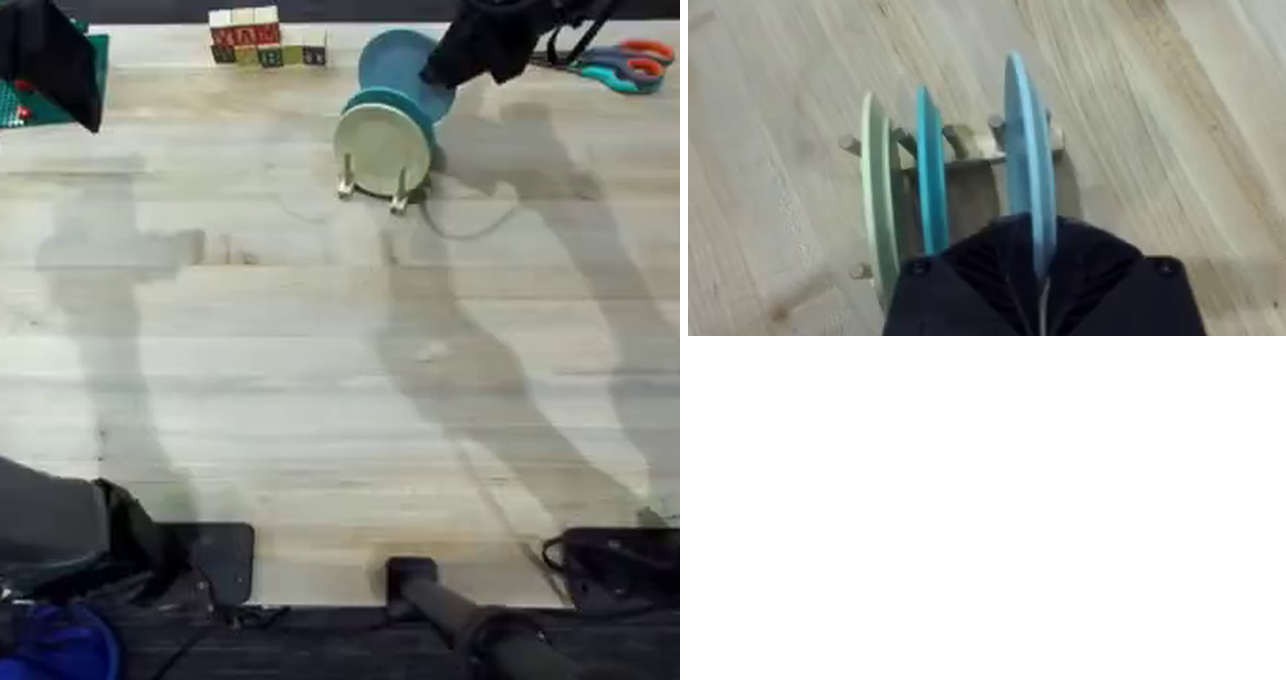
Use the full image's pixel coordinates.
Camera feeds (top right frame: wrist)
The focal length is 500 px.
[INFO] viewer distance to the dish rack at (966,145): 317 mm.
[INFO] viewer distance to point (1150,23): 333 mm.
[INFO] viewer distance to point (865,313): 317 mm.
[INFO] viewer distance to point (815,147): 339 mm.
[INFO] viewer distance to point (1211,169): 313 mm.
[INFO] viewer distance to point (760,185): 337 mm.
